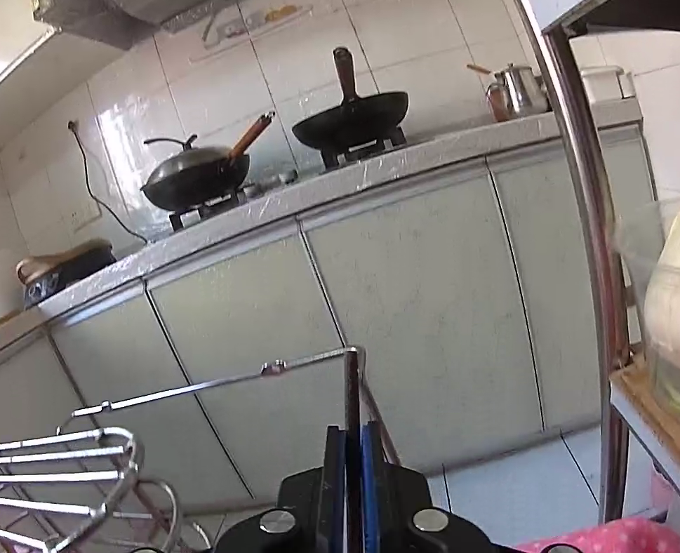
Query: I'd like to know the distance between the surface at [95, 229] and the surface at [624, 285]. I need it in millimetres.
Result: The distance is about 1693 millimetres.
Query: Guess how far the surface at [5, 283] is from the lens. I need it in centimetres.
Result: That's 104.4 centimetres.
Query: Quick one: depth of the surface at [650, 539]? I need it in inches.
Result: Maybe 8.1 inches.
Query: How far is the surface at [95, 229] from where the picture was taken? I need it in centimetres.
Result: Somewhere near 149.7 centimetres.
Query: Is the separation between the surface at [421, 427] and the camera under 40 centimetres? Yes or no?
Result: No.
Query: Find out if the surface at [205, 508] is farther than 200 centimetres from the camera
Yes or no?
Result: No.
